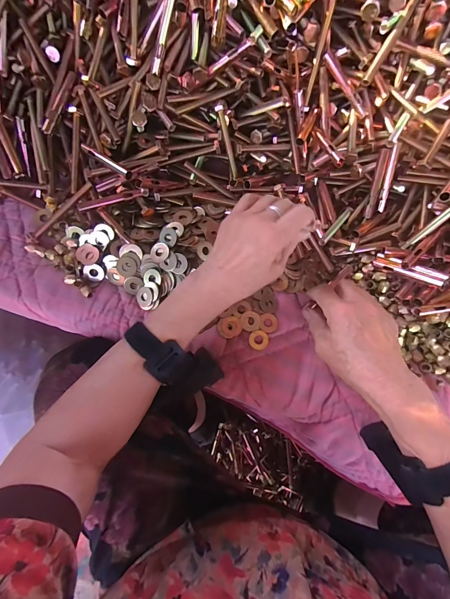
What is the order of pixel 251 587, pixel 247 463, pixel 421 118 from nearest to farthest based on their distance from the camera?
pixel 251 587 → pixel 421 118 → pixel 247 463

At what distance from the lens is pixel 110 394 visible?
0.808ft

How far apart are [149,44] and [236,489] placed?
1.843 ft

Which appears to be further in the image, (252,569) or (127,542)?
(127,542)

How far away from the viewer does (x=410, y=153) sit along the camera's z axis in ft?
1.22

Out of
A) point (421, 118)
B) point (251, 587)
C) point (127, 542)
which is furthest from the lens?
point (421, 118)

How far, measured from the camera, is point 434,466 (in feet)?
0.74

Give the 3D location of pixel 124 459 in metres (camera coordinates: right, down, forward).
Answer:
(-0.109, 0.174, 0.314)

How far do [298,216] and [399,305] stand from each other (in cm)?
18.5

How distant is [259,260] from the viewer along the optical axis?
0.27 metres

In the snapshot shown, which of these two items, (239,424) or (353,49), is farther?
(239,424)

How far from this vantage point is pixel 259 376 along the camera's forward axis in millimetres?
341

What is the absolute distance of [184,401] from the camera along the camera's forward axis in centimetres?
52.0

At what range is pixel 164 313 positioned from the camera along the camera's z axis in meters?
0.28

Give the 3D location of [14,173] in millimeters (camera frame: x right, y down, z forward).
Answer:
(-272, -163, 375)

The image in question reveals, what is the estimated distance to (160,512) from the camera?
33.3cm

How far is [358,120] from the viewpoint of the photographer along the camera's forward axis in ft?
1.20

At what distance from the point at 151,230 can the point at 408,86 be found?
37.0 cm

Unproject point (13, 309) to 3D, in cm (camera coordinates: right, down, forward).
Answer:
(-26.4, 1.2, 36.1)

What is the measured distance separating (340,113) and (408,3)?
108 millimetres

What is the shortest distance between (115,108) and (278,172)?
0.23 meters

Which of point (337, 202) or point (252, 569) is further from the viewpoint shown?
point (337, 202)

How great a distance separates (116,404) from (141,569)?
152mm
